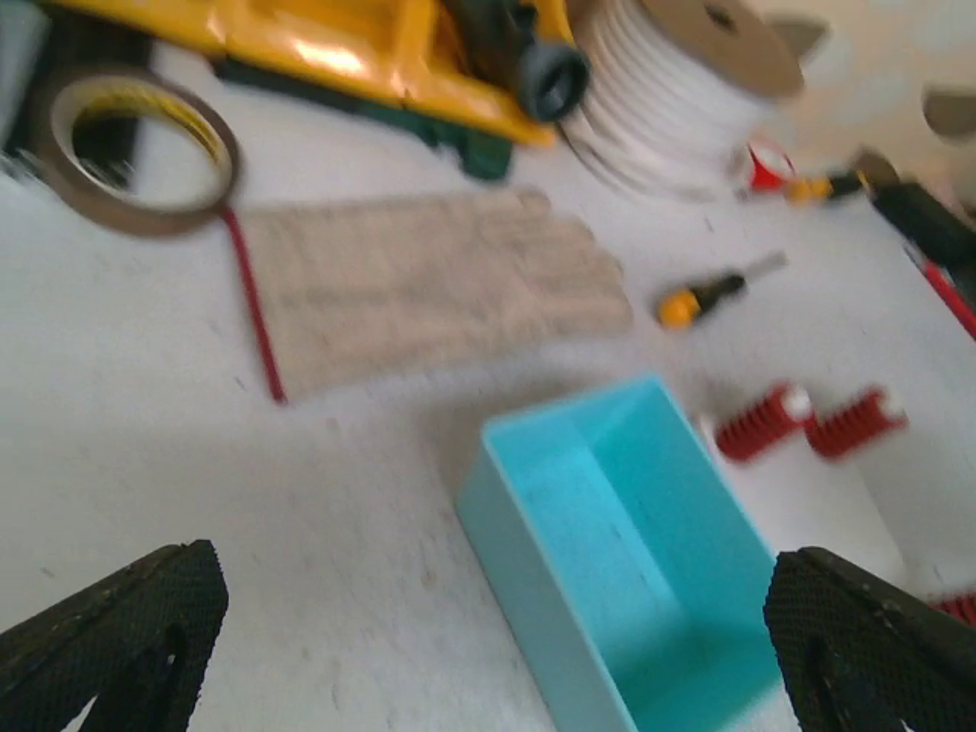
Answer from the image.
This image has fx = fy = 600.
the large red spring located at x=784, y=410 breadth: 2.7 cm
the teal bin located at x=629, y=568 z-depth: 31.6 cm
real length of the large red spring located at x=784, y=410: 6.1 cm
